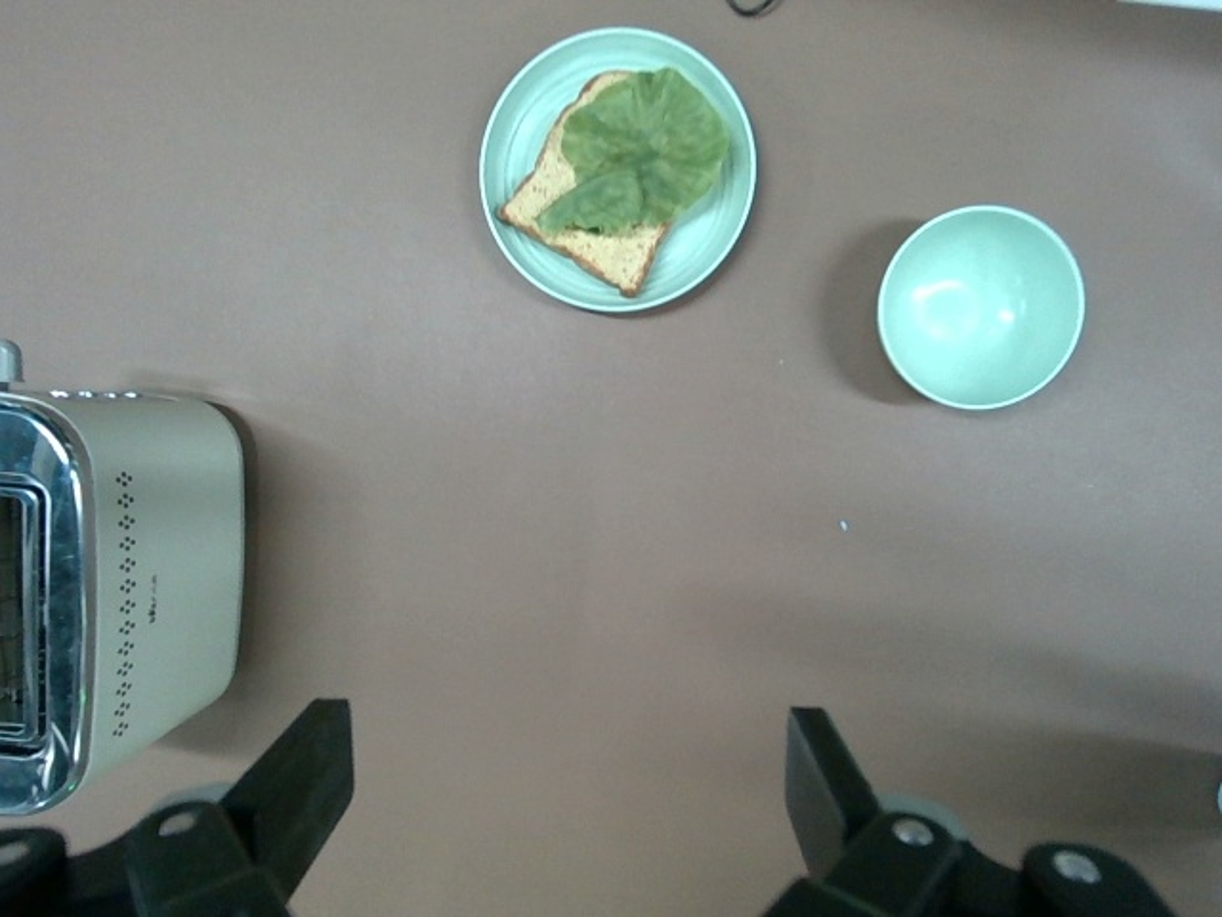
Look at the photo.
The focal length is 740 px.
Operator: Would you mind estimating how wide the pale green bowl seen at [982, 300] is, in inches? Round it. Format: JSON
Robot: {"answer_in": 5}
